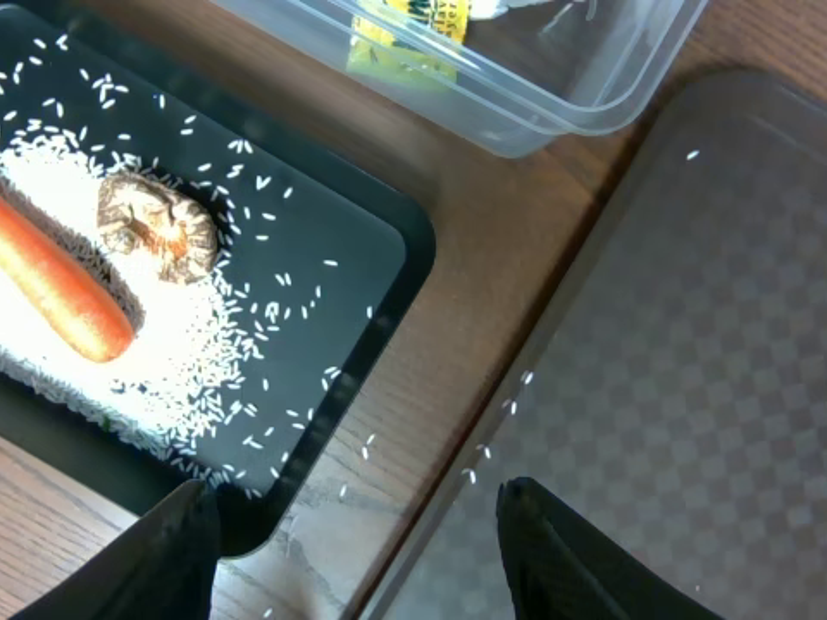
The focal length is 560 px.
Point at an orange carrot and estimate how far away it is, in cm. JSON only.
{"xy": [73, 302], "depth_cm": 26.1}
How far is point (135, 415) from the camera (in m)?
0.291
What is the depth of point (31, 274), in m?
0.261
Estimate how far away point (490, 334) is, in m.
0.291
